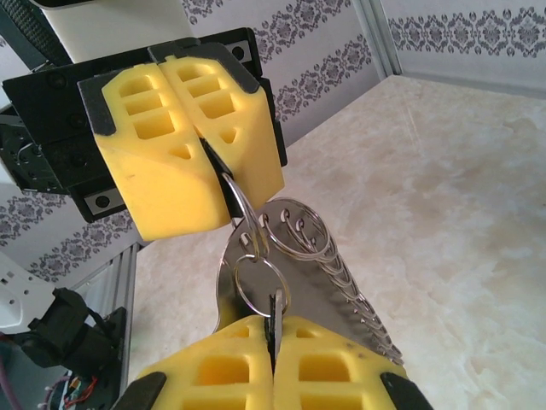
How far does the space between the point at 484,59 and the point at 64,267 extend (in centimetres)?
94.5

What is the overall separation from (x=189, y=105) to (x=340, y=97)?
760 mm

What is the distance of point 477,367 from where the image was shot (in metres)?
0.28

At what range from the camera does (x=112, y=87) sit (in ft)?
0.36

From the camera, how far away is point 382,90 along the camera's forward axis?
2.372 ft

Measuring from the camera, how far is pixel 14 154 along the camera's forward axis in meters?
0.22

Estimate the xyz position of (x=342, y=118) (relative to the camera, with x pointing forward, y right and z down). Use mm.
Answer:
(723, 149, -194)

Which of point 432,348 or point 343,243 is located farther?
point 343,243

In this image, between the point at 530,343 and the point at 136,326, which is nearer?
the point at 530,343

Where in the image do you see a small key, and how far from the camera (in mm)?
(277, 309), 88 mm

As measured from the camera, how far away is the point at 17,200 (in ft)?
2.24

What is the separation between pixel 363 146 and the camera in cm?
60.3

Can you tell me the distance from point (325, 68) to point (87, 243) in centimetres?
67.4

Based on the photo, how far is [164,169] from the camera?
8.5cm

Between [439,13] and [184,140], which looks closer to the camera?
[184,140]

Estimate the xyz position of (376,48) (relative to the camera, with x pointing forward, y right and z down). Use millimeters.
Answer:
(760, 236, -365)

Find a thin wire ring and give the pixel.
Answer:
(257, 286)

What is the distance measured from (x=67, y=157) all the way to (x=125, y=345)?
0.49 meters

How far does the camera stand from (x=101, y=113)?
99 millimetres
